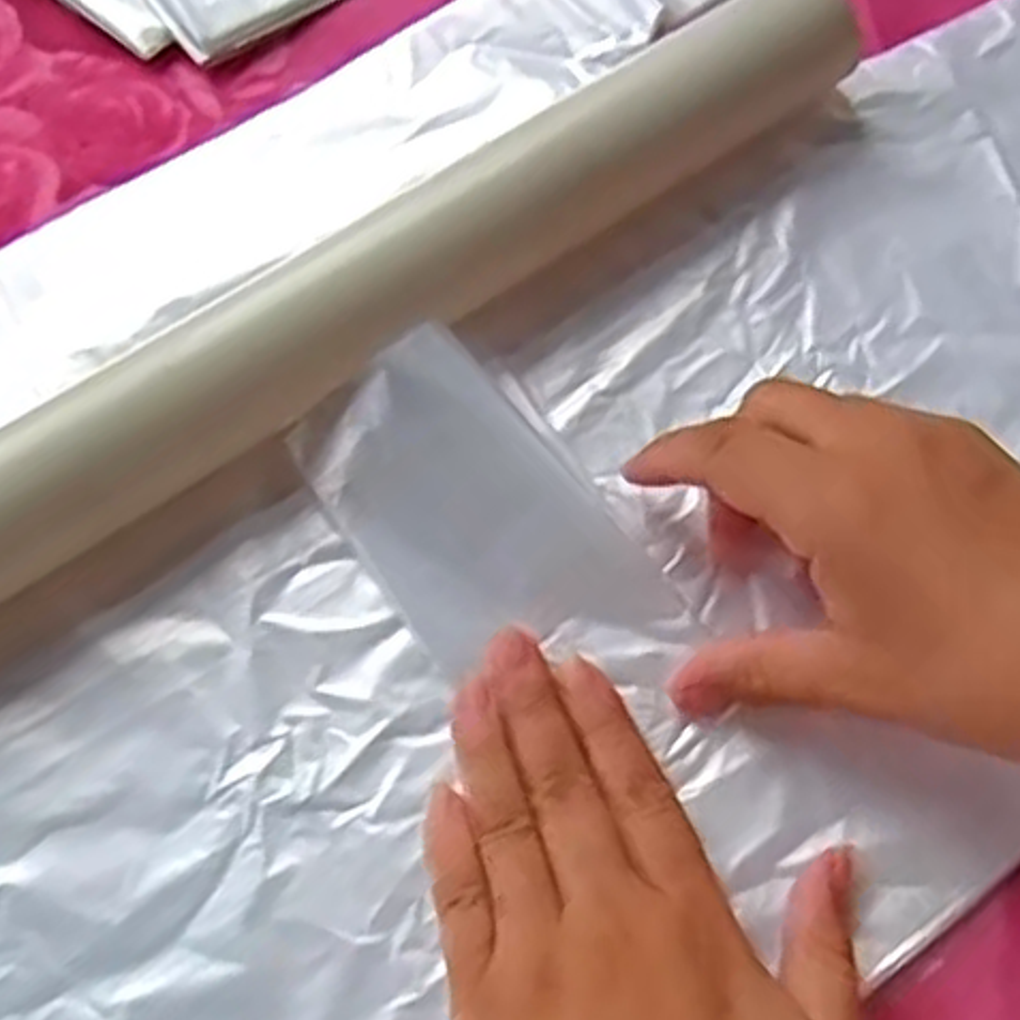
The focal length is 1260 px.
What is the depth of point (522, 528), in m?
0.323
